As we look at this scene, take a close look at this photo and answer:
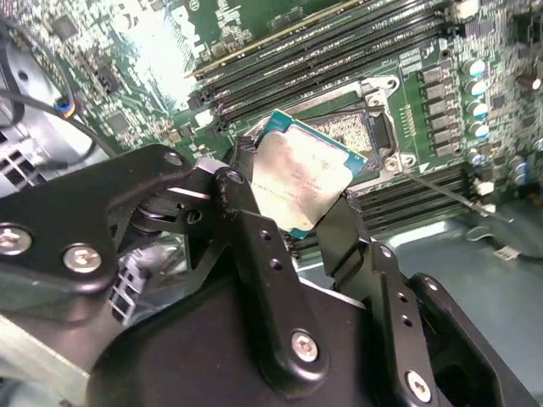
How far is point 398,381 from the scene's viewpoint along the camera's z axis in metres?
0.065

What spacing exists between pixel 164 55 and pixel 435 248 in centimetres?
22.6

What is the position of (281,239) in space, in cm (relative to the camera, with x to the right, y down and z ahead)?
(0.3, 1.0, 8.8)

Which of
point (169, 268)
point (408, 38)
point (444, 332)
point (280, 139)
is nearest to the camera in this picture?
point (444, 332)

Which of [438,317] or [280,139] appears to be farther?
[280,139]

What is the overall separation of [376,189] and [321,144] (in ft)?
0.404

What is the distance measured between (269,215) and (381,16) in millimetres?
123

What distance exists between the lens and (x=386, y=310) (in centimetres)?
8.5

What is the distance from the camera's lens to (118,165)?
0.287ft

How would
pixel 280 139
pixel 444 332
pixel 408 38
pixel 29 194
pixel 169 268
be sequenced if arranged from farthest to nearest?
pixel 169 268 → pixel 408 38 → pixel 280 139 → pixel 444 332 → pixel 29 194

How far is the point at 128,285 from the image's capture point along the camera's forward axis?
0.300 m

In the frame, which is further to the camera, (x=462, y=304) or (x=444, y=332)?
(x=462, y=304)

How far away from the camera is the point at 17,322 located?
0.176 feet

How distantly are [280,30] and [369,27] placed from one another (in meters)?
0.048

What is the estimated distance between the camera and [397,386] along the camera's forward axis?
6.4 centimetres

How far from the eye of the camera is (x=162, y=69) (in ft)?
0.654

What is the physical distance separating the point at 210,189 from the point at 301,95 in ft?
0.389

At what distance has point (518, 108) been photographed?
20.7cm

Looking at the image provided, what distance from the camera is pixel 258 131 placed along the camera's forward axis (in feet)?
0.706

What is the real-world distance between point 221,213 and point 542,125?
0.226m

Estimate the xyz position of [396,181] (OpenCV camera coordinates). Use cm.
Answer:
(9.0, -1.5, 23.9)

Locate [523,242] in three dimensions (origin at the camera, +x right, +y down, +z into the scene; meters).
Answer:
(0.166, 0.027, 0.219)

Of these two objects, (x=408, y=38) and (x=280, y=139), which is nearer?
(x=280, y=139)
